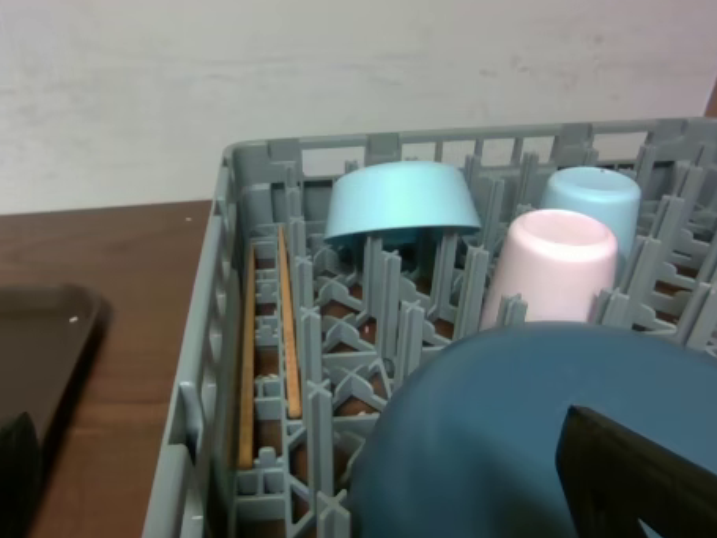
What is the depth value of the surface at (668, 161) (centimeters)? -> Along the camera's viewing axis, the surface at (668, 161) is 54 cm out.
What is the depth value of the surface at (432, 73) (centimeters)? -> Along the camera's viewing axis, the surface at (432, 73) is 57 cm out.
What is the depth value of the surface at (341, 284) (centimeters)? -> Along the camera's viewing axis, the surface at (341, 284) is 40 cm out.
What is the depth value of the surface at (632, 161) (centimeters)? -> Along the camera's viewing axis, the surface at (632, 161) is 55 cm out.
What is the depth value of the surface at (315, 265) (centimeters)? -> Along the camera's viewing axis, the surface at (315, 265) is 44 cm out.
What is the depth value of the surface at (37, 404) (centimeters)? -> Along the camera's viewing axis, the surface at (37, 404) is 31 cm out.
